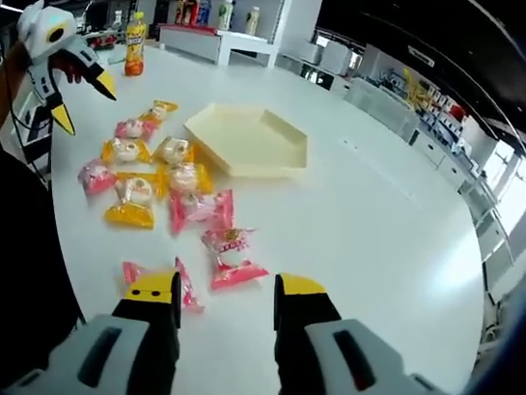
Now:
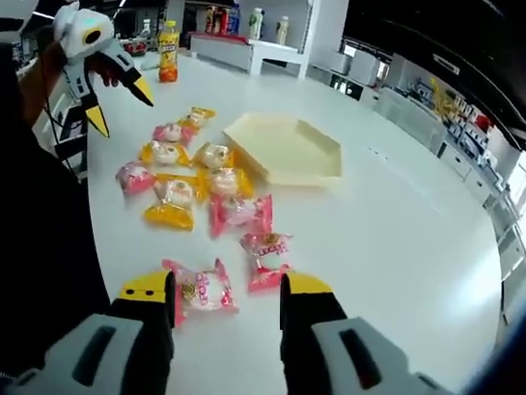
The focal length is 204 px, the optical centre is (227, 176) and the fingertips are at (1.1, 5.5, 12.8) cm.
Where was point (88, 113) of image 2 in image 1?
[53, 112]
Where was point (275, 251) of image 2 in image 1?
[236, 247]
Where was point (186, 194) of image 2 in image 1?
[146, 192]
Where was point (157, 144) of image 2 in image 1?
[118, 141]
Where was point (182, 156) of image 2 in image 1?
[143, 152]
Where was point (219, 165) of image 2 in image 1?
[179, 160]
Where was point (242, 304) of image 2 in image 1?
[206, 303]
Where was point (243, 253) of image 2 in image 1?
[205, 250]
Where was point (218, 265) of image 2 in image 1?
[178, 264]
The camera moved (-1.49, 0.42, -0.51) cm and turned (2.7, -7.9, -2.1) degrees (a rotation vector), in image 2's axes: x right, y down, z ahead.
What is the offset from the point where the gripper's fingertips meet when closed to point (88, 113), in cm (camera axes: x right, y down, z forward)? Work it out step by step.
Same point in image 1: (53, 112)
Lens distortion: too large to triangulate
Depth by eye ≈ 20.9 cm
Right of the camera ≈ -18.0 cm
Down from the camera ≈ -8.2 cm
Offset = (right, down, depth) - fingertips = (-18.0, -8.2, 20.9) - (1.1, 5.5, 12.8) = (-19.1, -13.7, 8.1) cm
Between the fingers? no
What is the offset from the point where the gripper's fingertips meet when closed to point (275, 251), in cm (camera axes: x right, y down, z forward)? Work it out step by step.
Same point in image 1: (236, 247)
Lens distortion: too large to triangulate
Depth by eye ≈ 17.4 cm
Right of the camera ≈ 4.4 cm
Down from the camera ≈ 6.8 cm
Offset = (right, down, depth) - fingertips = (4.4, 6.8, 17.4) - (1.1, 5.5, 12.8) = (3.3, 1.3, 4.6) cm
Between the fingers? no
